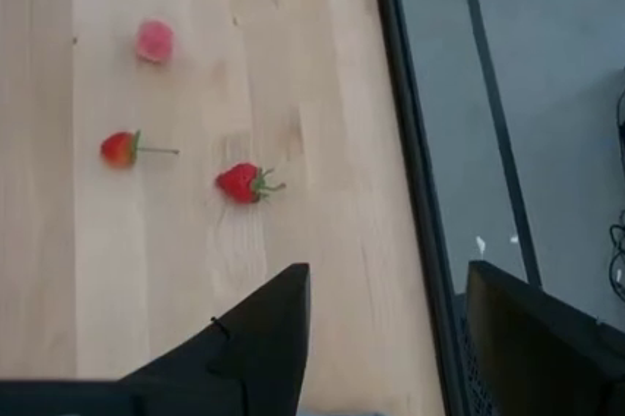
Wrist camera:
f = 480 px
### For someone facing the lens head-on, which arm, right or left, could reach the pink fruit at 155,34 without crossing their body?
Right

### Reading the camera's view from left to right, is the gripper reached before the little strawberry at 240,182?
No

